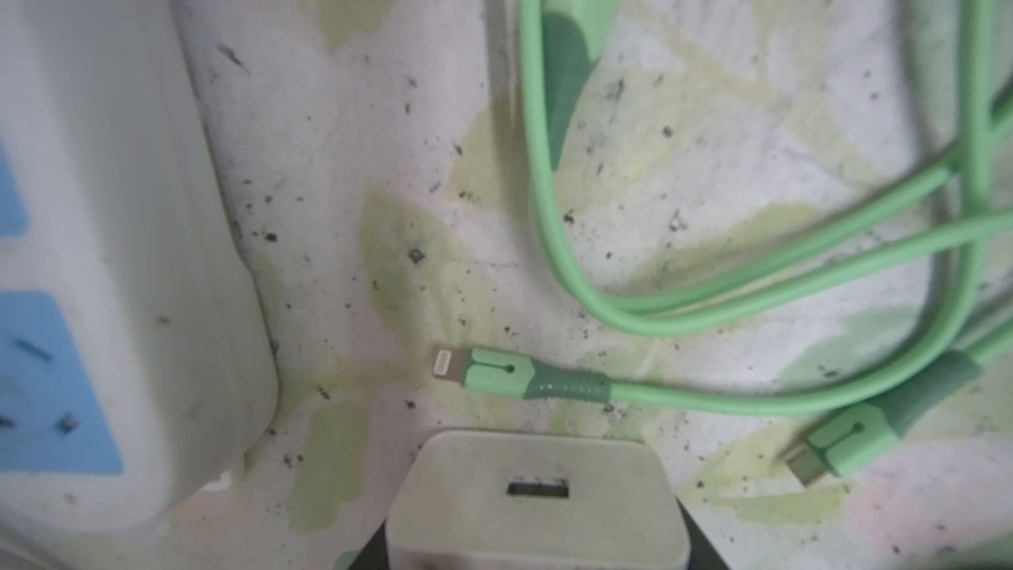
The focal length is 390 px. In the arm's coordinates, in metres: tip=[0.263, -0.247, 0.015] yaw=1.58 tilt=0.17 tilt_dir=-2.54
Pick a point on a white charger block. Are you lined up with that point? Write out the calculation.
White charger block: at (536, 534)
Where the gripper would land: (539, 518)
Gap right in the image: about 0.002 m
Gap up in the image: about 0.020 m, ignoring height (the point only appears below the landing spot because of the viewpoint)
Image right, in the arm's axes = (cos(yaw), sin(yaw)) = (cos(1.58), sin(1.58)) = (-0.009, 1.000)
Image up, in the arm's axes = (-sin(yaw), cos(yaw)) = (-1.000, -0.009)
Move = gap right * image right + gap up * image up = 0.002 * (-0.009, 1.000) + 0.020 * (-1.000, -0.009) = (-0.020, 0.002) m
New position = tip + move = (0.263, -0.247) + (-0.020, 0.002) = (0.243, -0.245) m
Length of the move = sqrt((-0.020)^2 + 0.002^2) = 0.02010 m
Lined up (within 0.02 m)? 0.02010 >= 0.02, so no
